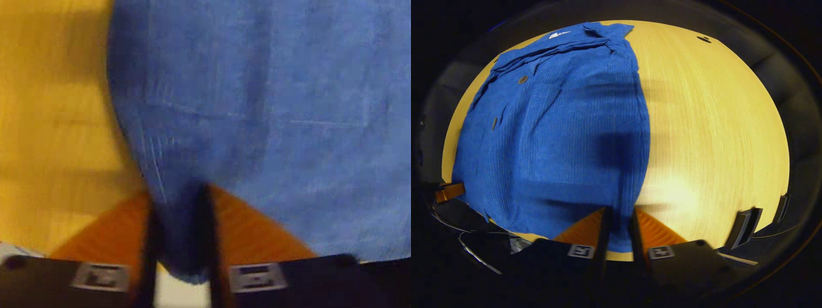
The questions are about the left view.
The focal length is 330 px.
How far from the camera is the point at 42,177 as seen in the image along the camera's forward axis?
0.148 meters

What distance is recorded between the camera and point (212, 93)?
0.455 ft

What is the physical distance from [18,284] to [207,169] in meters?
0.094

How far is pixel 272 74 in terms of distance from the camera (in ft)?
0.458

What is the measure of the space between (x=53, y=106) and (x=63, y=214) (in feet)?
0.206

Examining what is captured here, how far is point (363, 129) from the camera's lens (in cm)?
14.9

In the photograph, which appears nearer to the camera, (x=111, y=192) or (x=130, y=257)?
(x=130, y=257)

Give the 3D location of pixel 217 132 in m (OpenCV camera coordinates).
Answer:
(0.006, -0.010, 0.141)

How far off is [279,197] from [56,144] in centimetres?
10.9

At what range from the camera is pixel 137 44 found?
13.3 centimetres

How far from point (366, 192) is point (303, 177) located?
40 mm

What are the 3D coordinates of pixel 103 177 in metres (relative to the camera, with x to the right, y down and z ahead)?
(-0.048, 0.014, 0.150)

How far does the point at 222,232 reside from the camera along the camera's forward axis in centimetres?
11.0

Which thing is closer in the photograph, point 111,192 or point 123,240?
point 123,240

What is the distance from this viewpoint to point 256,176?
14.6 cm

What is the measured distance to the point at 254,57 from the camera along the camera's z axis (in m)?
0.138

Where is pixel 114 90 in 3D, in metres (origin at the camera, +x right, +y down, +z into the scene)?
(-0.040, -0.031, 0.137)

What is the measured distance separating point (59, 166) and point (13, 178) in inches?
1.13

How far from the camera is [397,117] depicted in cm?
15.0

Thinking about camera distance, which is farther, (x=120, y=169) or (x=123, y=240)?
(x=120, y=169)

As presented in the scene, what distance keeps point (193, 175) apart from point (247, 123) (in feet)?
0.114
